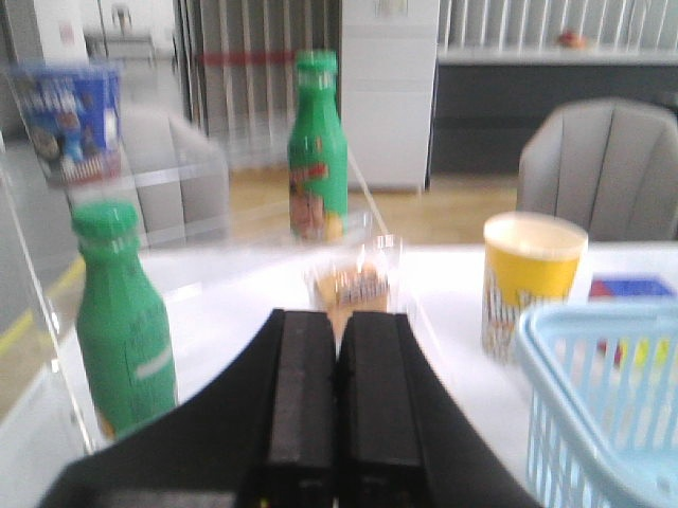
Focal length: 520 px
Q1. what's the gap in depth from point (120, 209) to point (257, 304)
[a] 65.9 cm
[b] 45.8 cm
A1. [b] 45.8 cm

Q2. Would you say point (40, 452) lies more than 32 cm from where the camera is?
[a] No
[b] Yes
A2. [b] Yes

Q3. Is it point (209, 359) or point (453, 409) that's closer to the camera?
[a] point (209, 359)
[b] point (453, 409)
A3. [b] point (453, 409)

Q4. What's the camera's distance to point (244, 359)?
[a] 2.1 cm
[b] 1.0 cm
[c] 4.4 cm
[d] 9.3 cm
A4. [d] 9.3 cm

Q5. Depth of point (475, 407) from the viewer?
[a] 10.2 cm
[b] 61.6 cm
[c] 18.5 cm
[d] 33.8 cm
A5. [b] 61.6 cm

